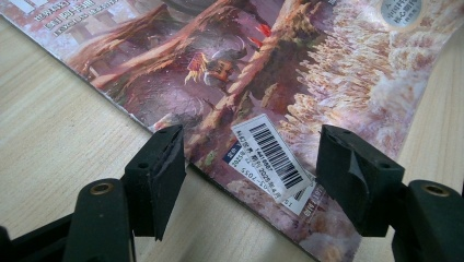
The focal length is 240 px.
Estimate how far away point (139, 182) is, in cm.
6.4
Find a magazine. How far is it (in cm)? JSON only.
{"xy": [252, 70], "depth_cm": 13.2}
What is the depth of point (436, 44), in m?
0.161
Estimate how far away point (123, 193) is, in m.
0.060
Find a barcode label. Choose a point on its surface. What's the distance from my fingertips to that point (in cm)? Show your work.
Where the fingertips would meet: pixel (252, 146), depth ≈ 11.4 cm
Barcode label: pixel (286, 177), depth ≈ 11.0 cm
Ahead = object depth - fingertip depth = 11.0 - 11.4 = -0.4 cm
Right of the fingertips ≈ 1.5 cm
Down from the fingertips ≈ 1.4 cm
Total distance = √(ahead² + right² + down²) = √((-0.4)² + 1.5² + 1.4²) = 2.1 cm
